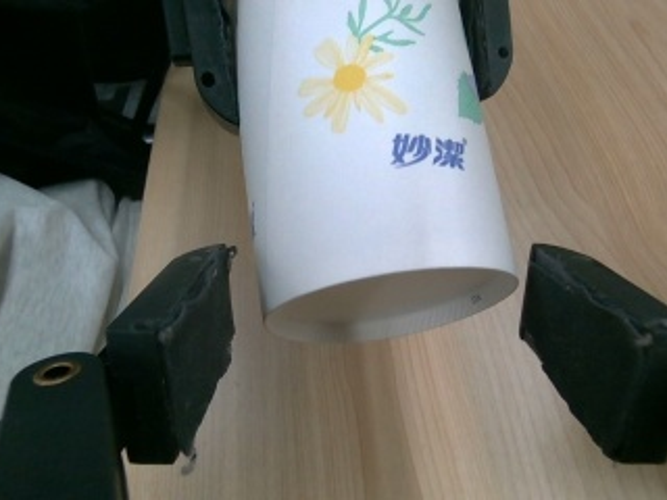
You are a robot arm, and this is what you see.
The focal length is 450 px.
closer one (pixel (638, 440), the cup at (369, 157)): pixel (638, 440)
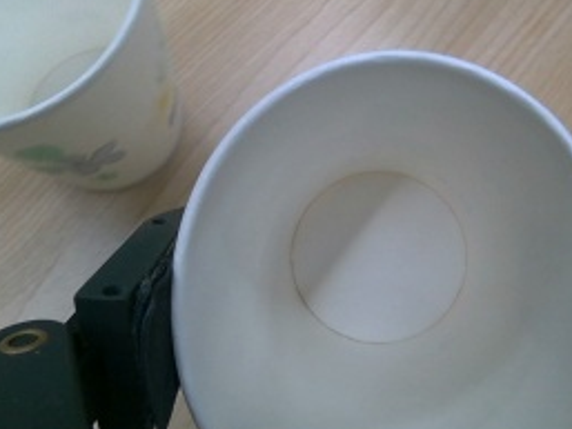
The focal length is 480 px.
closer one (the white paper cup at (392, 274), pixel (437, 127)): pixel (437, 127)
